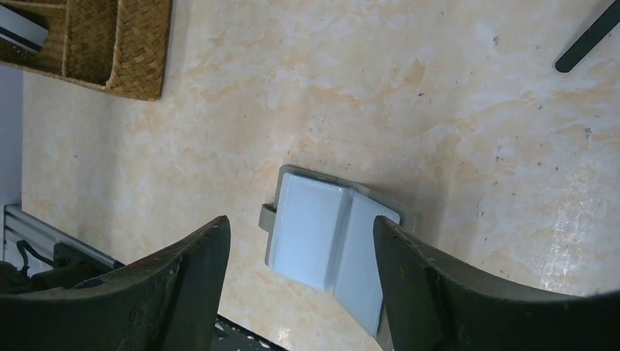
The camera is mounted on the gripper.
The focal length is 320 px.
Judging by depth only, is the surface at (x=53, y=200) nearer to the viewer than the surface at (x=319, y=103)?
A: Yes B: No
B
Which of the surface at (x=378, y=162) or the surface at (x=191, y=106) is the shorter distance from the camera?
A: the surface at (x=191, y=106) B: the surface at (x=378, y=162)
B
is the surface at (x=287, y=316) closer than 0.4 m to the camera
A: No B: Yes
B
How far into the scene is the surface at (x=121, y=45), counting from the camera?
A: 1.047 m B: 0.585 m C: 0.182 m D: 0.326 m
D
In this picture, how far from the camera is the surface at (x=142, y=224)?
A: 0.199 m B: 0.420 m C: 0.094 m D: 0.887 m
B
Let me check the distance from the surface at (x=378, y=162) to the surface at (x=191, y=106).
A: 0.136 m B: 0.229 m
B
